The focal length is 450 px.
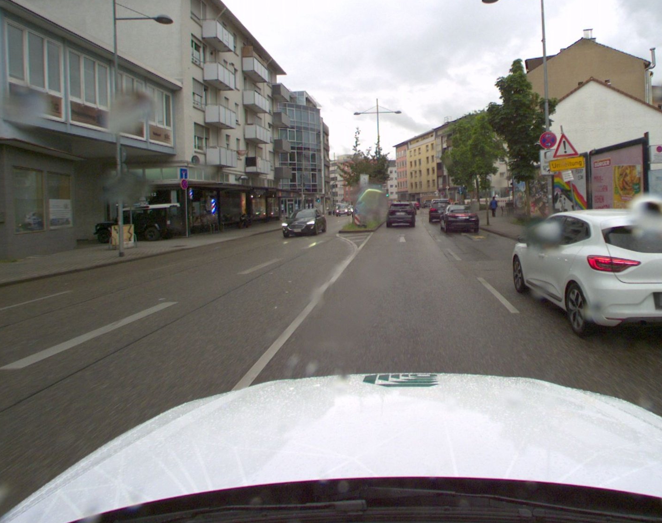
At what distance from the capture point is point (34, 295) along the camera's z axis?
1017 cm

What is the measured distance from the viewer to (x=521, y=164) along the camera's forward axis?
1707 centimetres

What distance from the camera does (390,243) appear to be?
16.7 metres

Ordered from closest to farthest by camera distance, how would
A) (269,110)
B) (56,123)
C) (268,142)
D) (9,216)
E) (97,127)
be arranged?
(9,216) < (56,123) < (97,127) < (268,142) < (269,110)

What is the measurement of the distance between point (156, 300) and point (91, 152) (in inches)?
897

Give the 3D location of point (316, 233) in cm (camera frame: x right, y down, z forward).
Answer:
(-64, -158, 2493)

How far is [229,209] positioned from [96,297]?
26972 millimetres

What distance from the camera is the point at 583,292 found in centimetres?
479

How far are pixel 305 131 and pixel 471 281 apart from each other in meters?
61.6

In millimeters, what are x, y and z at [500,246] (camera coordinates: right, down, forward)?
(5570, -457, 14172)

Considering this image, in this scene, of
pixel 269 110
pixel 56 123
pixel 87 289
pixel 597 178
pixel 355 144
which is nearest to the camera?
pixel 87 289

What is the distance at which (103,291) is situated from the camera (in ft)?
32.2

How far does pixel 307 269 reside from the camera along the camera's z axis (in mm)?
10900

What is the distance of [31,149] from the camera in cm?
1863

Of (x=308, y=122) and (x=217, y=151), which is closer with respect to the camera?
(x=217, y=151)

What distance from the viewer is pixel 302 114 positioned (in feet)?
214

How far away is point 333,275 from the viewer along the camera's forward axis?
971cm

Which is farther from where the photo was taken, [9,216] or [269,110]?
[269,110]

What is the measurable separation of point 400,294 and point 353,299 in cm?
82

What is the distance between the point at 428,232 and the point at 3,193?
16.8m

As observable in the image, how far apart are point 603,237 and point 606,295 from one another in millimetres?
670

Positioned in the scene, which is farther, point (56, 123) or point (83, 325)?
point (56, 123)

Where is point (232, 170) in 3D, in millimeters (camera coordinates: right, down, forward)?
(-7347, -7033, 35730)
